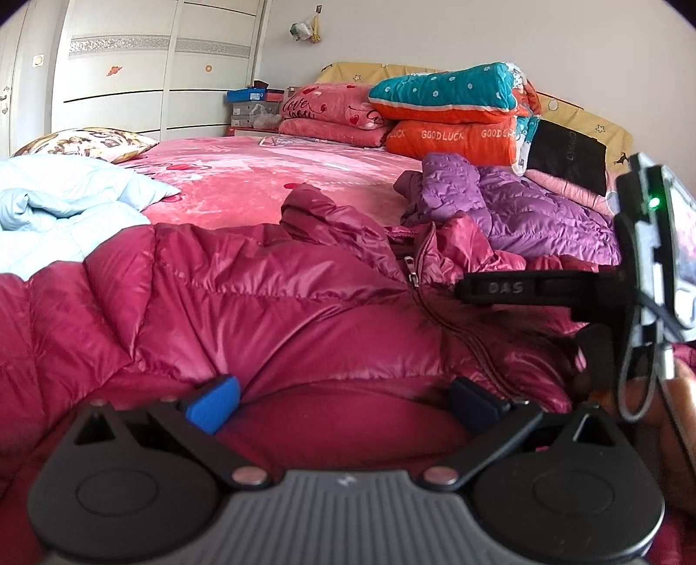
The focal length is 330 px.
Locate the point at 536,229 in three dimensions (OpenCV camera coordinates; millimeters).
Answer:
(202, -81, 301)

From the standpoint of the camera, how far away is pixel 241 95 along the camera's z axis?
6.108ft

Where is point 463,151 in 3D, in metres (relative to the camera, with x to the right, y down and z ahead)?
(0.424, -0.560, 1.039)

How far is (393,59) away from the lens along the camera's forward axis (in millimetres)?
1489

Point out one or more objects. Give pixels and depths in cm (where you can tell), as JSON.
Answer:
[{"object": "white wardrobe", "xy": [131, 73], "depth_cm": 127.6}, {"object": "light blue quilted garment", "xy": [56, 203]}]

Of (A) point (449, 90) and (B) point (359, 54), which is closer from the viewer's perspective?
(A) point (449, 90)

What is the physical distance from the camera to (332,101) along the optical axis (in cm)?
129.2

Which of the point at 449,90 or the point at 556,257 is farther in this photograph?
the point at 449,90

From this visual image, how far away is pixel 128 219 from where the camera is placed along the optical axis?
20.6 cm

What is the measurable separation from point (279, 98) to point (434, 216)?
7.145ft

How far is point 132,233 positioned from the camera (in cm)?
15.8

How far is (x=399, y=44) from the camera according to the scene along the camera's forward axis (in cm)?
142.1

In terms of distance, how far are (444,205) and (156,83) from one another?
2199 mm

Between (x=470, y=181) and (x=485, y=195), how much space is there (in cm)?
3.0

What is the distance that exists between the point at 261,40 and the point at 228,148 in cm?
195.8

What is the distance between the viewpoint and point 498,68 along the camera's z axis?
788 mm

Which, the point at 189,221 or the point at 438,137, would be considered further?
the point at 438,137

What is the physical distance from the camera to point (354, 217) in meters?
0.220
